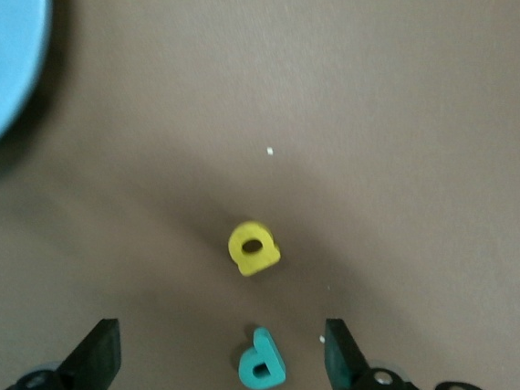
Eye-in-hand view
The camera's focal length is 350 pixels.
- gripper-frame offset to the blue plate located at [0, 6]?
[A] right by 11 cm, down by 15 cm, forward by 2 cm [B] left by 11 cm, up by 15 cm, forward by 2 cm [C] left by 11 cm, down by 15 cm, forward by 2 cm [D] right by 11 cm, up by 15 cm, forward by 2 cm
- [B] left by 11 cm, up by 15 cm, forward by 2 cm
